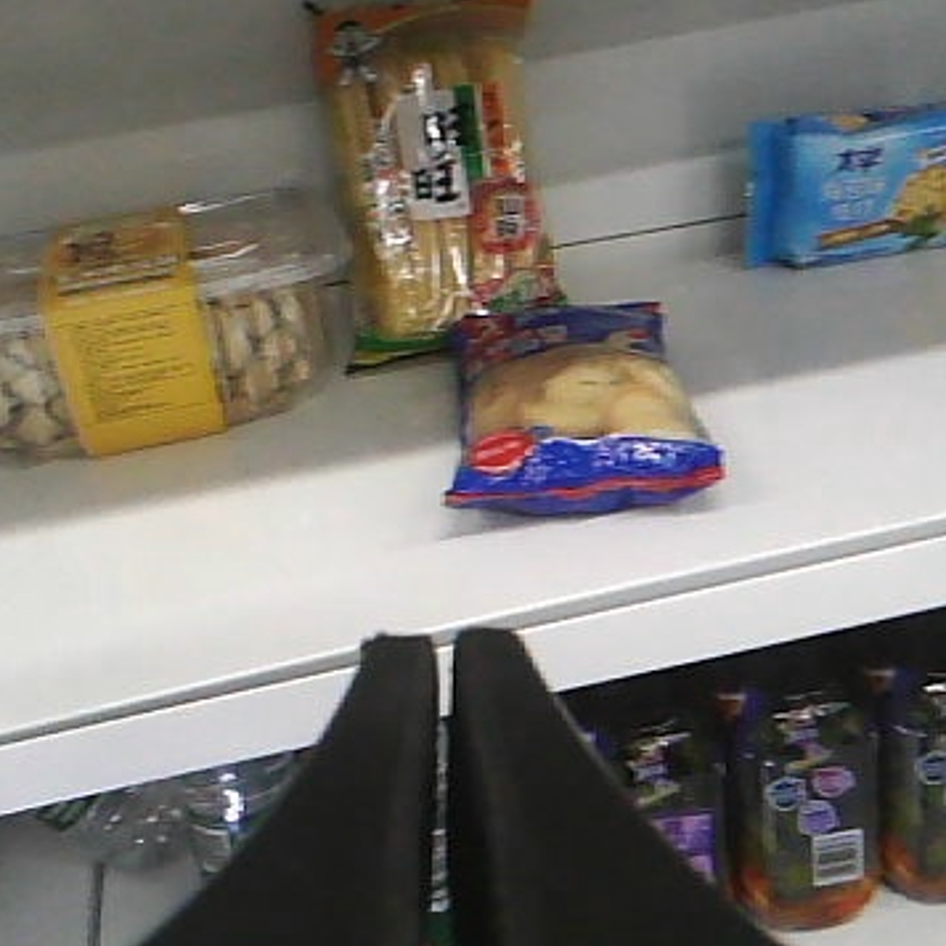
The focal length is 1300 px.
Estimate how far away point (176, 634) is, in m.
0.517
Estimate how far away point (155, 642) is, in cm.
51.3
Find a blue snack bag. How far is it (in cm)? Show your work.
Location: (873, 181)
Edges: (871, 112), (885, 252)
Apparent size = sqrt((885 - 871)^2 + (252 - 112)^2) = 141 px
Actual size: about 8.5 cm
Distance = focal length * actual size / apparent size = 1300 * 8.5 / 141 = 78.4 cm
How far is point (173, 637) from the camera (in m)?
0.515
